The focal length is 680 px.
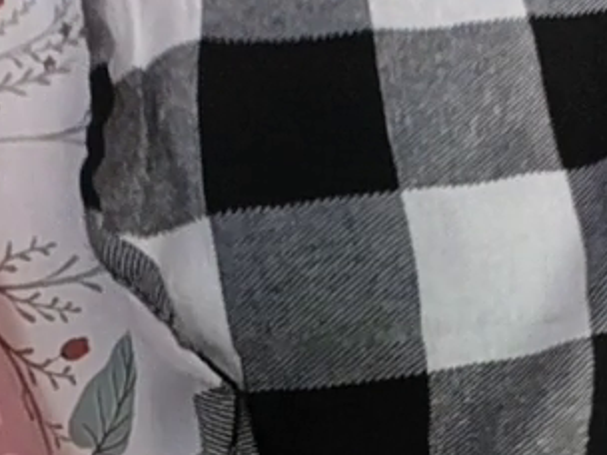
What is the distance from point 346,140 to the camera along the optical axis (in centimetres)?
14.7

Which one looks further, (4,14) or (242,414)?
(4,14)

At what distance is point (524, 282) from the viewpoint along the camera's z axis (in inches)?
5.55

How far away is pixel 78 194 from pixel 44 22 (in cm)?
5.2

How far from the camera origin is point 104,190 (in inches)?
6.17

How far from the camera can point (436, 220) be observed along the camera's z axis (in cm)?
14.3

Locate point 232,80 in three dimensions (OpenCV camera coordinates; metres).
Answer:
(-0.016, -0.033, 0.149)

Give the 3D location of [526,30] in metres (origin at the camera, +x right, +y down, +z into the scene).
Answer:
(0.052, -0.048, 0.153)

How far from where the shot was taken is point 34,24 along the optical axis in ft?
0.59

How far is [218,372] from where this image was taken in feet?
0.48

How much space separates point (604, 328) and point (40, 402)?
14.0 centimetres

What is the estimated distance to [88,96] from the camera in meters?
0.17

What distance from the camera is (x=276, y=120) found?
0.483ft

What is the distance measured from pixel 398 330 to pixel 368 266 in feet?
0.05

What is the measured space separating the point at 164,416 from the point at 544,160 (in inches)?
4.30

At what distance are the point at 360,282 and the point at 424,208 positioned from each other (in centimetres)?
2.1

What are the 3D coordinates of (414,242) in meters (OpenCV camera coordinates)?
(0.023, 0.003, 0.142)

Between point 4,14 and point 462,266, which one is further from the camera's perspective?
point 4,14

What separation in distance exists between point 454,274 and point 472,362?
1.9cm

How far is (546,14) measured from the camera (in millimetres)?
153

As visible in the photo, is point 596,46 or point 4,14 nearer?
point 596,46
